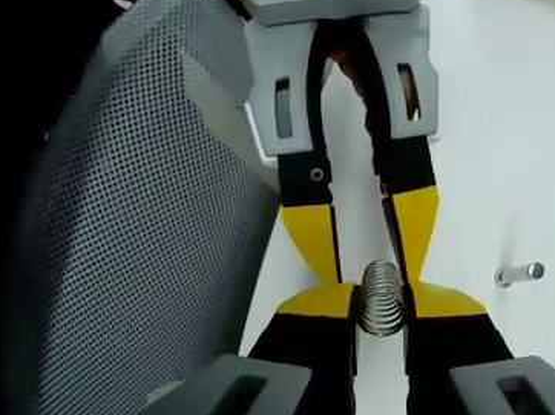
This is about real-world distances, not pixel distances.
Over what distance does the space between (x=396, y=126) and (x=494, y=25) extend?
0.942 feet

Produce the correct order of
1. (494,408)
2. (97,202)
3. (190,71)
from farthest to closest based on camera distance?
(190,71)
(97,202)
(494,408)

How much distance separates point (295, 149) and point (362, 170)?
14.2 cm

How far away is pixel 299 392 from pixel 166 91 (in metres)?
0.199

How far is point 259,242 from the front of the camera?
0.991 ft

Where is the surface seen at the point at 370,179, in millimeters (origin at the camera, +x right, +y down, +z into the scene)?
(76, -22, 258)

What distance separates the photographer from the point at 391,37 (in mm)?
122

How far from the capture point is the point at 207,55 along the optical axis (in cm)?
21.5

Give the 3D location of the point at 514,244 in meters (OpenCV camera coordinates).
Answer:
(0.180, 0.037, 0.205)

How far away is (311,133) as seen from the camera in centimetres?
13.5

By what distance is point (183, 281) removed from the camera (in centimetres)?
24.5

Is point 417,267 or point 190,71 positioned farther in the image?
point 190,71

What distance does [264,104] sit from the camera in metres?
0.134

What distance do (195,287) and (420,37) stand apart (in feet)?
0.767

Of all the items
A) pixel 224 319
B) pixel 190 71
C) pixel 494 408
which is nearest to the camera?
pixel 494 408

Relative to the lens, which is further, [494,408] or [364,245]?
[364,245]

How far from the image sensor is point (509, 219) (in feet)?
0.694

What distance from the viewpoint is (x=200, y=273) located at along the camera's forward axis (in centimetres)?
25.6

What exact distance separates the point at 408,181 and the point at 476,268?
137 millimetres

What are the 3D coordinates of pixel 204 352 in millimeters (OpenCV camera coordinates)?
(-72, 131, 269)

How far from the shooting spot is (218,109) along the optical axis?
0.774ft

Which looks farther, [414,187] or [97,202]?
[97,202]
